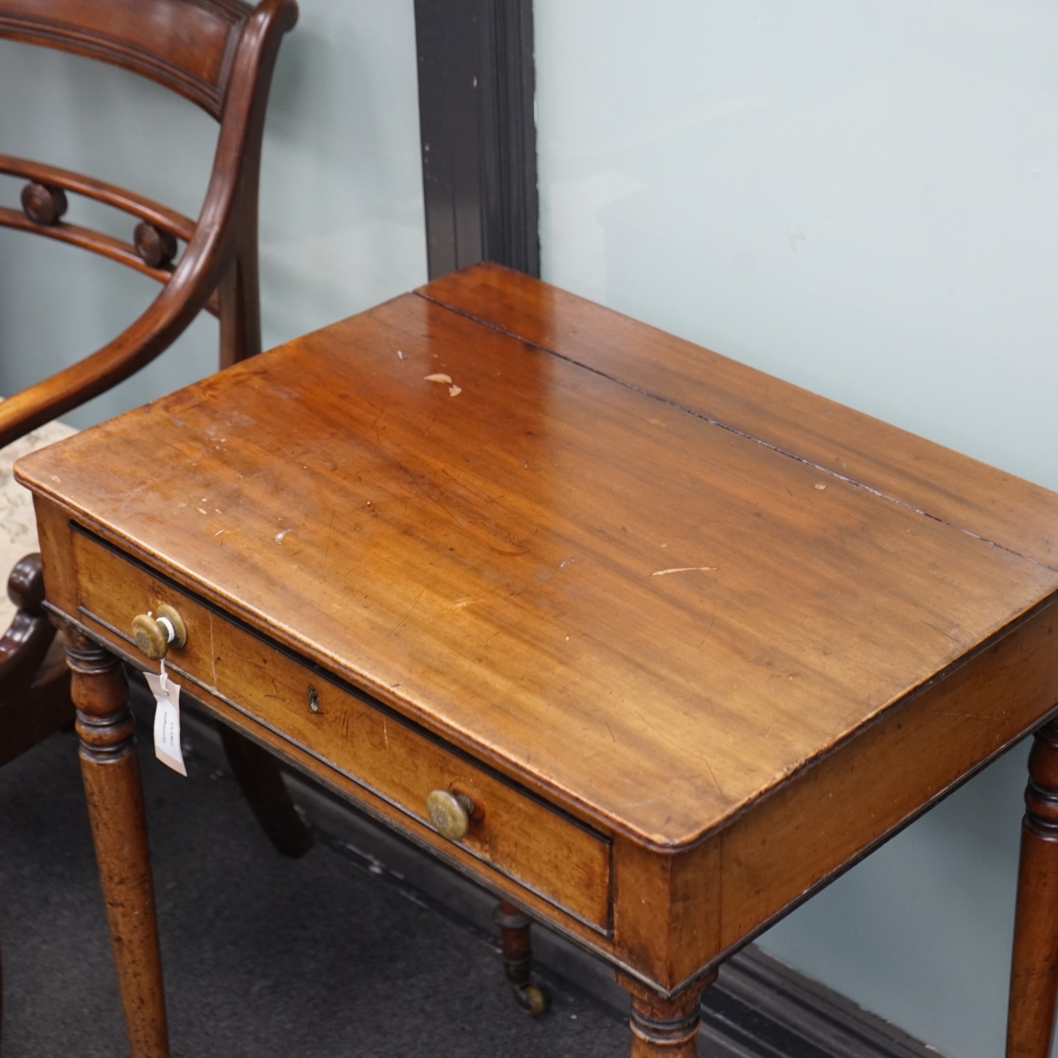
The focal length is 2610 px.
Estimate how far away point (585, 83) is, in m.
2.170
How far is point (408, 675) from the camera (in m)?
1.715
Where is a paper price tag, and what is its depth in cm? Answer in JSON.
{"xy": [167, 719], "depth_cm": 194.8}
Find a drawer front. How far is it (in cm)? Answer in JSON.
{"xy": [357, 736], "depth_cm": 178.6}
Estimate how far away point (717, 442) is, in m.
1.960
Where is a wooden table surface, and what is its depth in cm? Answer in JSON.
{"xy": [581, 543], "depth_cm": 183.7}
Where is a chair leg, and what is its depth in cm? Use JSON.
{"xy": [265, 792], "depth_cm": 259.6}
